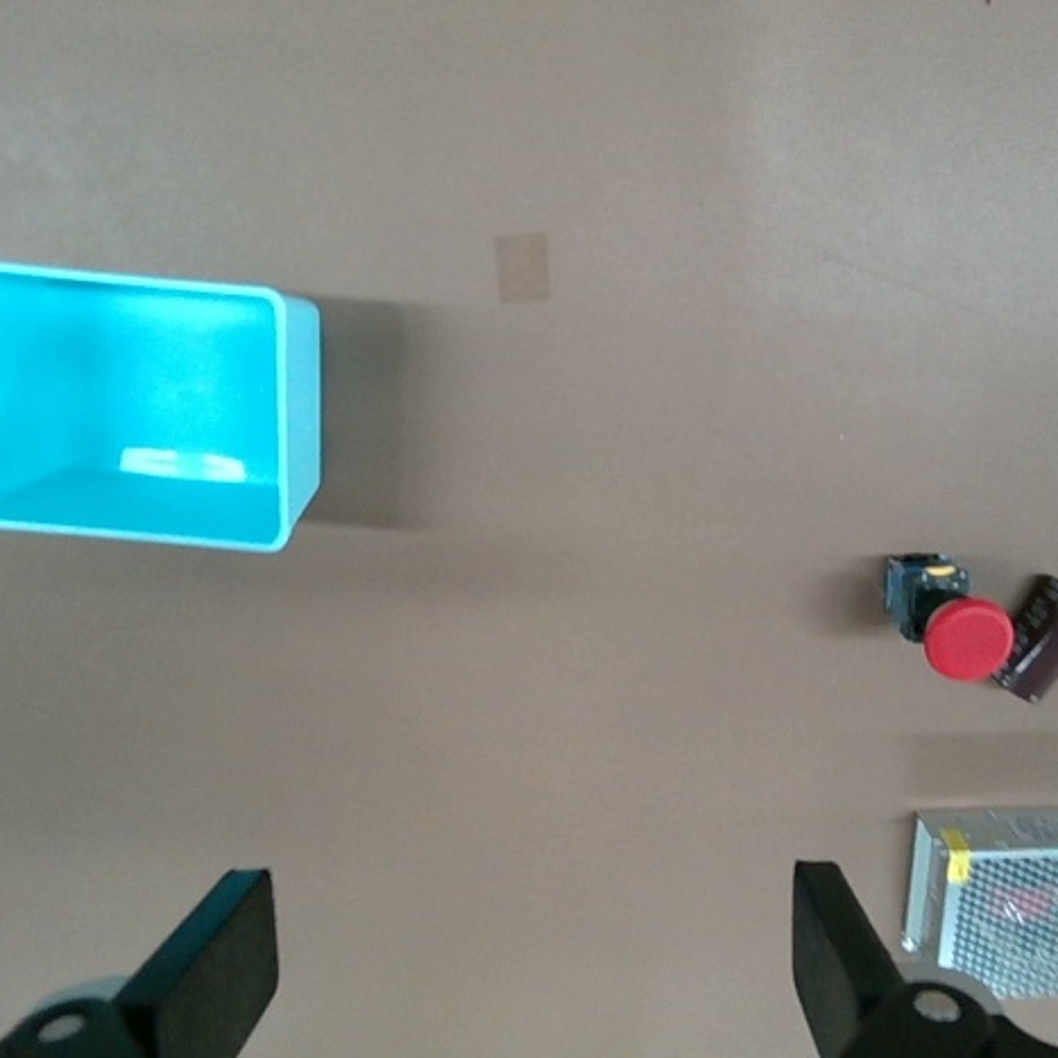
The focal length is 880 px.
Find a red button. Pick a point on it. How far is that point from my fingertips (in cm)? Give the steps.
Where the fingertips would meet: pixel (538, 885), depth ≈ 16.4 cm
Red button: pixel (966, 633), depth ≈ 38.0 cm
Ahead = object depth - fingertip depth = 38.0 - 16.4 = 21.6 cm
Right of the fingertips ≈ 17.2 cm
Down from the fingertips ≈ -2.8 cm
Total distance = sqrt(ahead^2 + right^2 + down^2) = sqrt(21.6^2 + 17.2^2 + (-2.8)^2) = 27.8 cm
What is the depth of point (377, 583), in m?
0.451
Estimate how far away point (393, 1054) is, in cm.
54.8
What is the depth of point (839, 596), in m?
0.455
